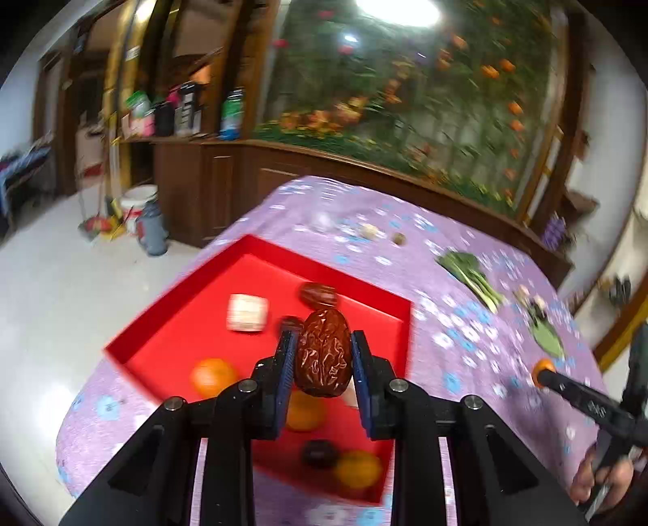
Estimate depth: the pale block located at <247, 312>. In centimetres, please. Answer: 21.8 cm
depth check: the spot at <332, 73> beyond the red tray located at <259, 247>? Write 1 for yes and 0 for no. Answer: 1
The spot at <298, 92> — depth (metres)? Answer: 1.136 m
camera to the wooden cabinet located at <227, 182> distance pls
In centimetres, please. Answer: 137.4 cm
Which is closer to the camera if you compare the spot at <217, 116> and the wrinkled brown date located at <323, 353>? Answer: The wrinkled brown date located at <323, 353>
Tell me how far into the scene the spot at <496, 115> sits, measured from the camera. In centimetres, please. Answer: 97.5 cm
